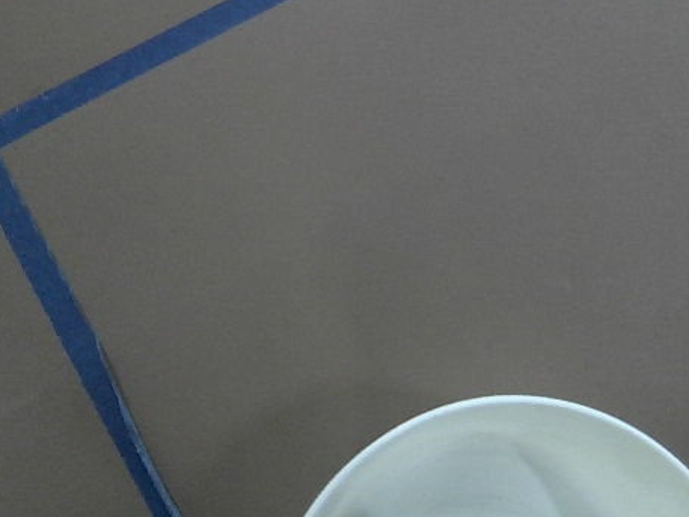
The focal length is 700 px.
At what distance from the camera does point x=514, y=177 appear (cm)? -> Around 23.1 centimetres.
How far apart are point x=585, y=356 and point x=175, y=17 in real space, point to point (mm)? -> Around 176 millimetres.
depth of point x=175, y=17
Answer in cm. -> Around 23.8 centimetres.
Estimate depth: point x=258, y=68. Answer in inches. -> Around 9.3 inches.
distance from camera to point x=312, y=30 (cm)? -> Around 23.9 centimetres.
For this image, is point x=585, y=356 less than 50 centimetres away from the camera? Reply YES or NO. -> YES.
